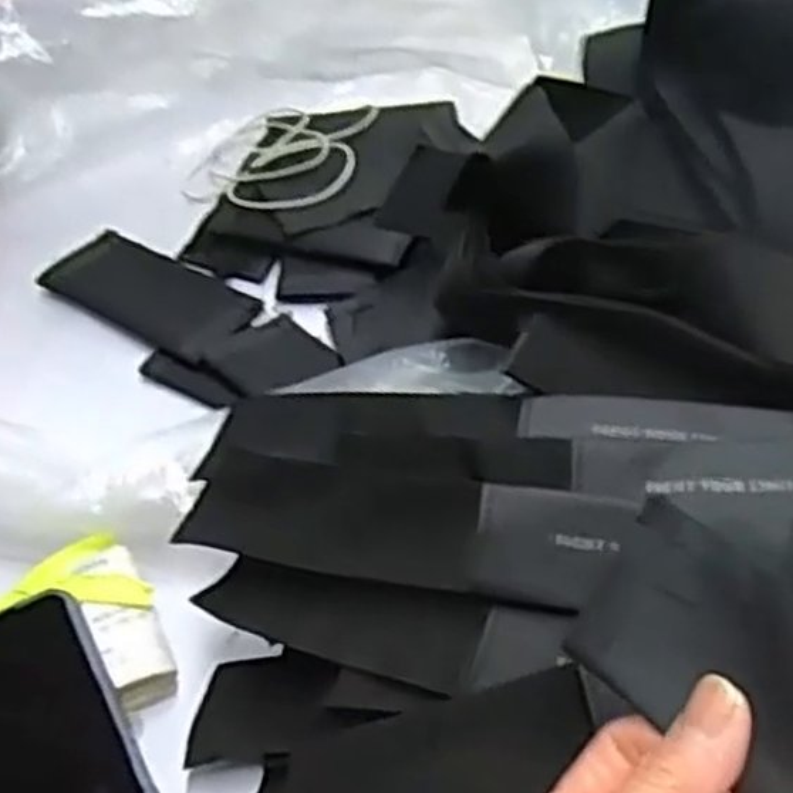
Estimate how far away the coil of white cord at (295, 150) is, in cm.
57.9
